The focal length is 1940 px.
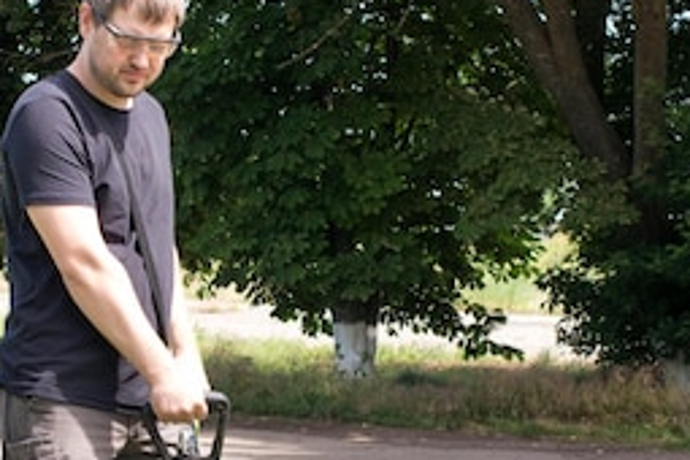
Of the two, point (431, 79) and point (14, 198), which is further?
point (431, 79)

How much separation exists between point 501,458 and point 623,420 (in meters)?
3.32

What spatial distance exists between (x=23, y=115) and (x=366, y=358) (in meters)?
18.2

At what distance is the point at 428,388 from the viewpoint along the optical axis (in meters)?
19.5

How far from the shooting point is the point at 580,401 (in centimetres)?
1819

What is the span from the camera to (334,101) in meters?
21.0

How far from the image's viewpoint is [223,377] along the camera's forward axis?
2060 centimetres

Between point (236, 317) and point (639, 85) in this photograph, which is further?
point (236, 317)

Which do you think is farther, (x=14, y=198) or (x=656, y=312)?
(x=656, y=312)

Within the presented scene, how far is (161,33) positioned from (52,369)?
33.0 inches

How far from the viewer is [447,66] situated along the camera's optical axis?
71.6ft

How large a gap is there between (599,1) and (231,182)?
183 inches

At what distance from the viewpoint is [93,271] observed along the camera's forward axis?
4514 millimetres

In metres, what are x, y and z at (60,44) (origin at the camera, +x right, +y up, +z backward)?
(-3.71, 2.41, -25.57)

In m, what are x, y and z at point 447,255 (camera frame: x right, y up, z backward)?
(1.16, -0.29, -21.99)

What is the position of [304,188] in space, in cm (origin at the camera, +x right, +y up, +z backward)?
(-43, 44, -2052)

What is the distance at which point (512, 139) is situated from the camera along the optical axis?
784 inches

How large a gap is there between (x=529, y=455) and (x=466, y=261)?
722cm

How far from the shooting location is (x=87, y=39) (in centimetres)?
470

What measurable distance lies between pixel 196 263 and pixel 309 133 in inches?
130

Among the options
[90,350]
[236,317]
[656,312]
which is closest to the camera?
[90,350]

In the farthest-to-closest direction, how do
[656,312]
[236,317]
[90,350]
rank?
1. [236,317]
2. [656,312]
3. [90,350]

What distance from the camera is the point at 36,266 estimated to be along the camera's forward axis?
4.69 metres
